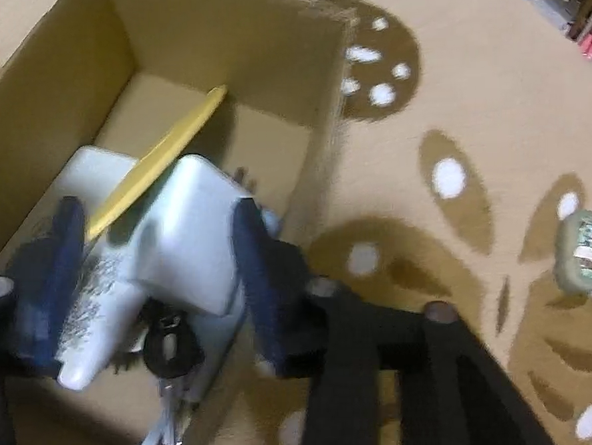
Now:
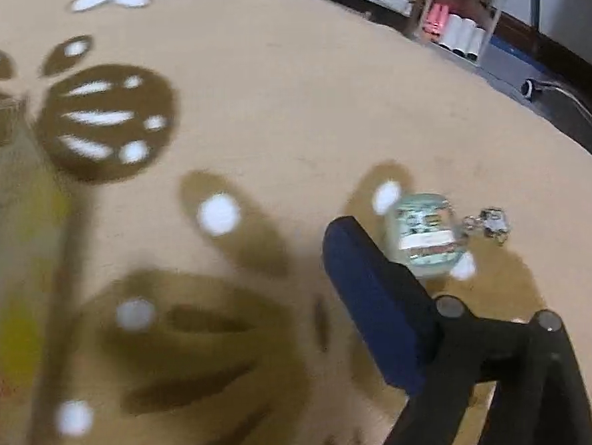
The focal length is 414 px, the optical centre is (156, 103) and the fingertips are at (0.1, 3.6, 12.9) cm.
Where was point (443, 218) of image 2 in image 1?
out of view
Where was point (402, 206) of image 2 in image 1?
[583, 218]
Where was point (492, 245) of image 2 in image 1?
out of view
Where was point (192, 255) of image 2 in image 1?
[421, 212]
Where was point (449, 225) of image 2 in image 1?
out of view
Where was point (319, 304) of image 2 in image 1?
[505, 289]
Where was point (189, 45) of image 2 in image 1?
[428, 3]
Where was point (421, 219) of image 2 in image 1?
out of view
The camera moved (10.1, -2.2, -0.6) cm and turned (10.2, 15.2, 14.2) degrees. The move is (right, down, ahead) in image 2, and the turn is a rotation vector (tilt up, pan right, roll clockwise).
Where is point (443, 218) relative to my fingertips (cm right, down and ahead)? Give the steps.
In image 1: out of view, so can't triangulate
Depth by eye ≈ 21.1 cm
Right of the camera ≈ 18.4 cm
Down from the camera ≈ 7.4 cm
Offset = (right, down, depth) - fingertips = (18.4, 7.4, 21.1) - (0.1, 3.6, 12.9) = (18.3, 3.8, 8.2) cm
Between the fingers? no
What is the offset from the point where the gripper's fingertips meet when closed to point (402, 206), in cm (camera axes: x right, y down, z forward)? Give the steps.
In image 1: (583, 218)
Lens distortion: too large to triangulate
Depth by eye ≈ 22.2 cm
Right of the camera ≈ 15.5 cm
Down from the camera ≈ 6.5 cm
Offset = (right, down, depth) - fingertips = (15.5, 6.5, 22.2) - (0.1, 3.6, 12.9) = (15.4, 2.9, 9.3) cm
Between the fingers? no
